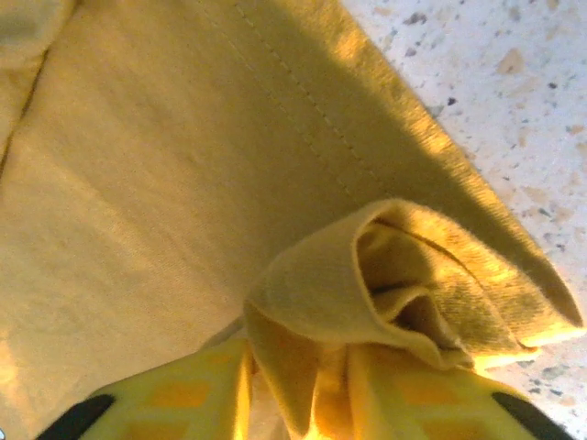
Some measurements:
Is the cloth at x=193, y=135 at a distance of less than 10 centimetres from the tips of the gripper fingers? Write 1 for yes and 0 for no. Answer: 1
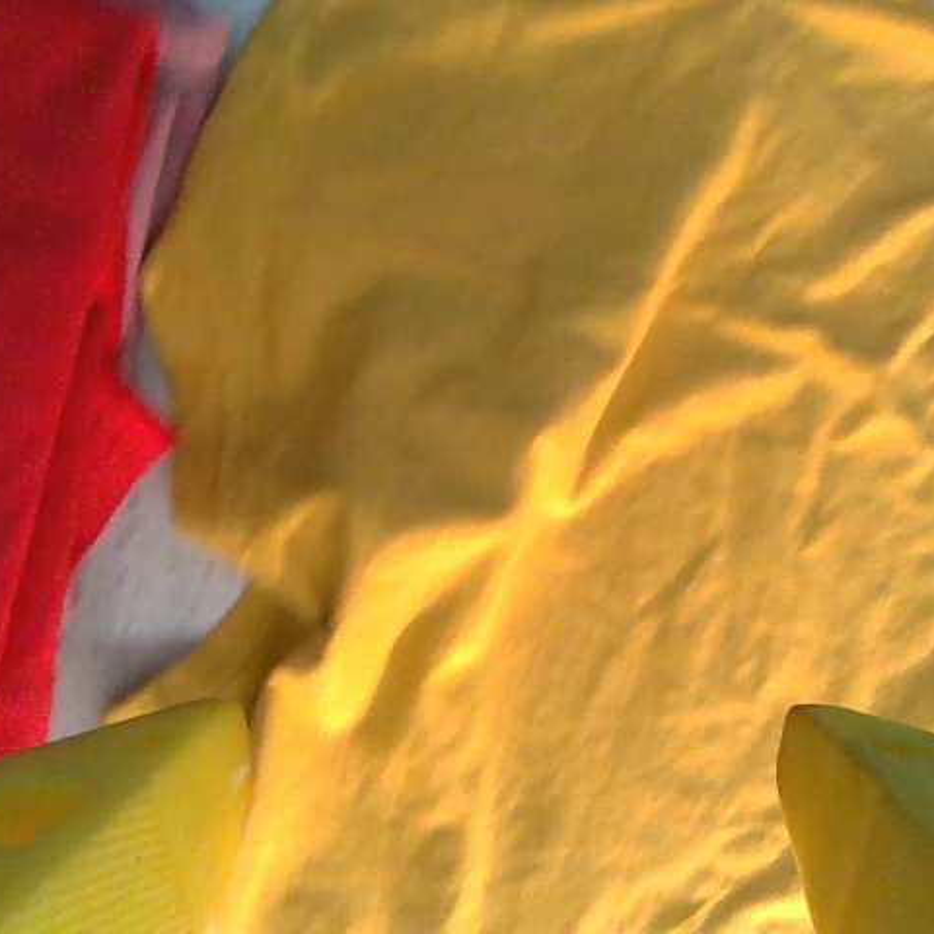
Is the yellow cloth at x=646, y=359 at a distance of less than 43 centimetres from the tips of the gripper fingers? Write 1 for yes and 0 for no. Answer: 1
